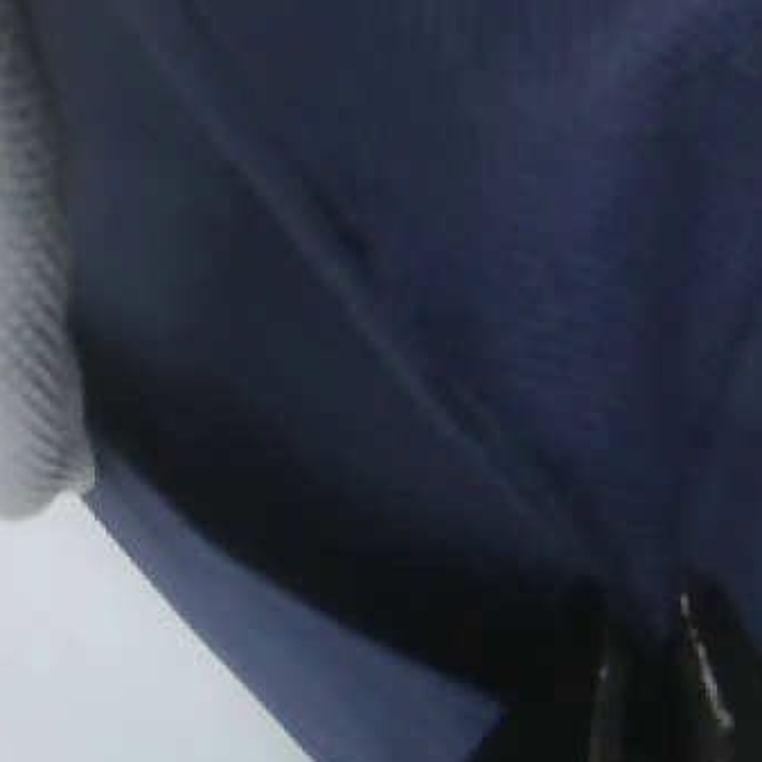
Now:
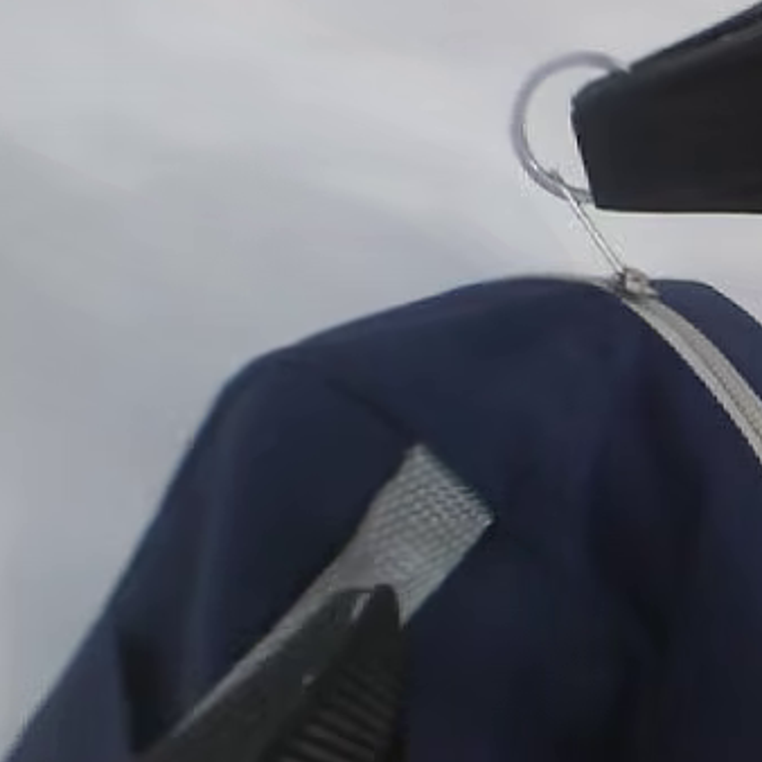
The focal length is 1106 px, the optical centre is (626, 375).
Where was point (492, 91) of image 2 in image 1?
out of view
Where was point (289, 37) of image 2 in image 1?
out of view
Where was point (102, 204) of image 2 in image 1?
out of view
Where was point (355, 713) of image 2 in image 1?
on the gripper
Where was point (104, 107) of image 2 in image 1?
out of view
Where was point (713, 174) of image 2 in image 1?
out of view
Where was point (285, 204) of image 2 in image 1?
out of view
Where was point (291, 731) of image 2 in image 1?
on the gripper
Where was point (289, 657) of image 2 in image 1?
on the gripper
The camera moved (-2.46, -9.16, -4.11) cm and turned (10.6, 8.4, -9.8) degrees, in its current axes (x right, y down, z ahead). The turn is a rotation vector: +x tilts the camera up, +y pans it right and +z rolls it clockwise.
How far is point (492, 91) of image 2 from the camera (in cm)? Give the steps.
Same point in image 1: out of view, so can't triangulate
Depth by eye ≈ 52.9 cm
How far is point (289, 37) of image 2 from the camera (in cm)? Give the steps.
Same point in image 1: out of view, so can't triangulate
Depth by eye ≈ 51.1 cm
